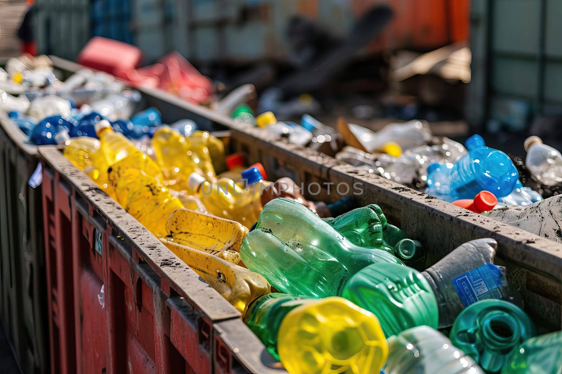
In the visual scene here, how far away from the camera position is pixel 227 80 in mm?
14352

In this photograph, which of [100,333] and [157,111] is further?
[157,111]

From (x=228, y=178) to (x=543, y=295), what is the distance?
7.15 ft

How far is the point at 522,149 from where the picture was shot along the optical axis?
7719mm

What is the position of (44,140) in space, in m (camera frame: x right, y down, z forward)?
(-1.53, -0.30, 3.88)

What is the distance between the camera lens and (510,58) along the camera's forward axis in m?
9.17

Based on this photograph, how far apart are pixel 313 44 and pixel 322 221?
1078 cm

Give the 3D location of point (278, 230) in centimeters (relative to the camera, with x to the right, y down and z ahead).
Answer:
(-1, 16, 220)

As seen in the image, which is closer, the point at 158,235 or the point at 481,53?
the point at 158,235

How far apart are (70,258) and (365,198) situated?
1.49 m

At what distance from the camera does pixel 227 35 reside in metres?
14.0

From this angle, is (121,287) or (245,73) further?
(245,73)

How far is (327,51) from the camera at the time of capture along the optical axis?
41.5 feet

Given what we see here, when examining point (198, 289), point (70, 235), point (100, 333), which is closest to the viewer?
point (198, 289)

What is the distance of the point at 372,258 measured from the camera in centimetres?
199

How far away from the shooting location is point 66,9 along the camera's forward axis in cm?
1783

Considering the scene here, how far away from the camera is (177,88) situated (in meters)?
10.3

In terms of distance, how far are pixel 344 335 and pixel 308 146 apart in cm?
273

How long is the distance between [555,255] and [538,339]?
1.00 ft

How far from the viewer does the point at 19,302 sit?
3.80 m

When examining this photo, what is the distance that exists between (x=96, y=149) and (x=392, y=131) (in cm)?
207

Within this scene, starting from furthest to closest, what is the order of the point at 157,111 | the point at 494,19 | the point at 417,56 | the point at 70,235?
1. the point at 417,56
2. the point at 494,19
3. the point at 157,111
4. the point at 70,235

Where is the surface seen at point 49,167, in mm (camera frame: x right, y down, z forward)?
(-1265, -108, 3277)
